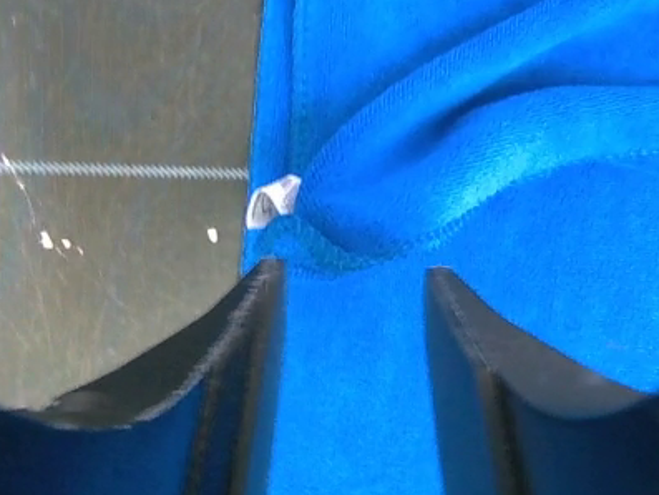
**Nearest to the fingers out of the small white label at <273, 200> and the blue towel at <578, 50>?
A. the blue towel B. the small white label**
B. the small white label

